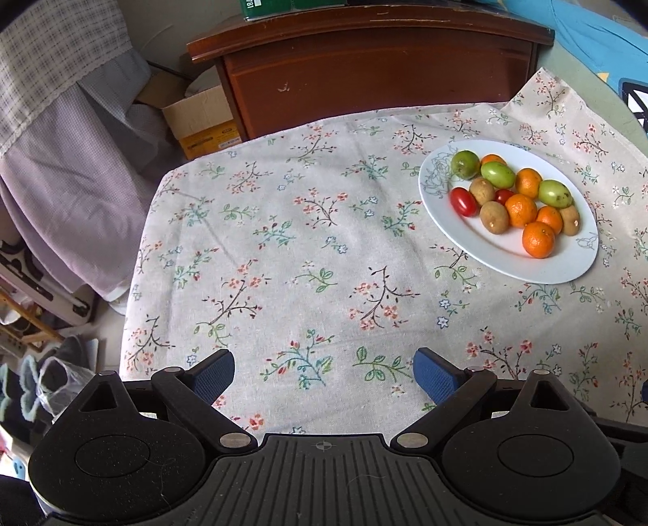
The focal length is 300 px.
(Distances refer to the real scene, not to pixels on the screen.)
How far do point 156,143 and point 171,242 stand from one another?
0.942 feet

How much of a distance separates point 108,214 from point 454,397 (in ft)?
1.92

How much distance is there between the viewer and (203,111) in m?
0.43

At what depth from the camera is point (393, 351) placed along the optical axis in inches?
8.06

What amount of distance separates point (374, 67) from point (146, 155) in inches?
15.95

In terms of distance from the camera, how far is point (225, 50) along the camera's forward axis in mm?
253

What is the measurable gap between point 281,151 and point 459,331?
28.8 centimetres

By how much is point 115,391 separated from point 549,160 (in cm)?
44.9

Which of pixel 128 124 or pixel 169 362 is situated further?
pixel 128 124

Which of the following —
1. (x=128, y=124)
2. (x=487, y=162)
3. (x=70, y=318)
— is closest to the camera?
(x=487, y=162)

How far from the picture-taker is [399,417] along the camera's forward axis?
0.587 feet

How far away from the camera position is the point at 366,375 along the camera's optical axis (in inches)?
7.82

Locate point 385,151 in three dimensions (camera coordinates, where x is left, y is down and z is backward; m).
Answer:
(-0.072, -0.151, -0.329)

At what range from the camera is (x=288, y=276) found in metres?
0.25

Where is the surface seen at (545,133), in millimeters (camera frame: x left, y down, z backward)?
(-328, -216, -321)

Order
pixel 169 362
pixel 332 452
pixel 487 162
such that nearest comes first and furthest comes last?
pixel 332 452
pixel 169 362
pixel 487 162

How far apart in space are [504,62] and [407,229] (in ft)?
1.07

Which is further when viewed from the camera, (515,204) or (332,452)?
(515,204)

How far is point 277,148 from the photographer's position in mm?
354

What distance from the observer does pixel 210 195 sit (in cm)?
32.9

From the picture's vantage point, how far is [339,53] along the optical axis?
28.8cm

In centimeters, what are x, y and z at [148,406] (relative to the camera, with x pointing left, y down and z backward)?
(5.8, 4.2, -8.1)

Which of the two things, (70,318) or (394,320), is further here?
(70,318)
